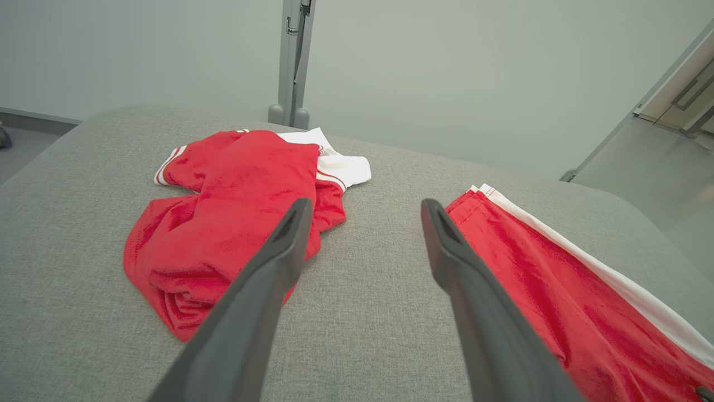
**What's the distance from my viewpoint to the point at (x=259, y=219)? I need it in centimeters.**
22.5 centimeters.

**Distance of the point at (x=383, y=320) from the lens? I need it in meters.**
0.233 meters.

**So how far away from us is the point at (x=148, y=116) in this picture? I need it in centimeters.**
38.2 centimeters.

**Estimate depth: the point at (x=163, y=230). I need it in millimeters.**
225 millimeters.

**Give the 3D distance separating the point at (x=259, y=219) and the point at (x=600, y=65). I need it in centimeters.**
89.7 centimeters.

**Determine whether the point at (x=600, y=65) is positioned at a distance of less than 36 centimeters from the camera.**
No.

